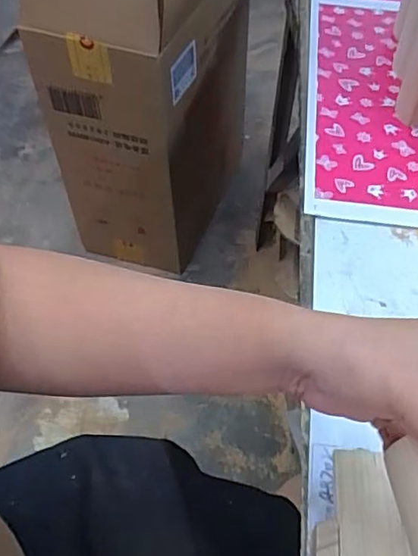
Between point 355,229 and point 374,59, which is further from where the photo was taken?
point 374,59

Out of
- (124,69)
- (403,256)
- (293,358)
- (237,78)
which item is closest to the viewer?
(293,358)

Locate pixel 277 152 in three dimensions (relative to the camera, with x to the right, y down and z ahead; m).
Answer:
(0.135, -0.246, 1.067)

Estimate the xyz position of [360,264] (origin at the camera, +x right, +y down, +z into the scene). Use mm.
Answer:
(131, -12, 466)

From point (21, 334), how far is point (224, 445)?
33.19 inches

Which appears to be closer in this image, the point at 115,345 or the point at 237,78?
the point at 115,345

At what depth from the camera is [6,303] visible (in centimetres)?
29.0

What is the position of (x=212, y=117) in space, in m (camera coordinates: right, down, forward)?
(0.010, -0.365, 1.245)

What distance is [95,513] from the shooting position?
1.404 feet

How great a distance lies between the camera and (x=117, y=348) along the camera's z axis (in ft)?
0.936

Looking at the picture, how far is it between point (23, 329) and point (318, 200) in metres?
0.306

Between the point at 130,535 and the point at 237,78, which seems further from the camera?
the point at 237,78

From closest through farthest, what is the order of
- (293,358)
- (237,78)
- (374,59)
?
(293,358)
(374,59)
(237,78)

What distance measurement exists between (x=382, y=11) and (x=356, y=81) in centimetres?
18.1

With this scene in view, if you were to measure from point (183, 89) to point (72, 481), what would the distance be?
75.0cm

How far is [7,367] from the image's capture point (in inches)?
11.59

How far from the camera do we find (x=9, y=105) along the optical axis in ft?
5.533

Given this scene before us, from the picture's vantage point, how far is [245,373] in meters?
0.280

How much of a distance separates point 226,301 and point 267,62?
183.6 centimetres

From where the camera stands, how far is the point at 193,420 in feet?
3.569

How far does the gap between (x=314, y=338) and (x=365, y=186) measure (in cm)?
29.9

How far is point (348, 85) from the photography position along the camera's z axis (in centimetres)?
61.7

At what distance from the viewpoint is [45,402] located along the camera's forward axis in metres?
1.120
